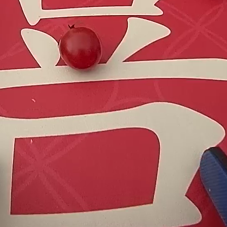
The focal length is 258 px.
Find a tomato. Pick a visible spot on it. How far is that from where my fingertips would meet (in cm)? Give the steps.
Where the fingertips would meet: at (92, 144), depth ≈ 13.1 cm
Tomato: at (80, 47), depth ≈ 13.2 cm
Forward = object depth − fingertip depth = 13.2 − 13.1 = 0.1 cm
Right of the fingertips ≈ -0.6 cm
Down from the fingertips ≈ -5.0 cm
Distance = √(forward² + right² + down²) = √(0.1² + (-0.6)² + (-5.0)²) = 5.0 cm
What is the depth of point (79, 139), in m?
0.122
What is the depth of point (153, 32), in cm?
16.4
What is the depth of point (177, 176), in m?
0.110
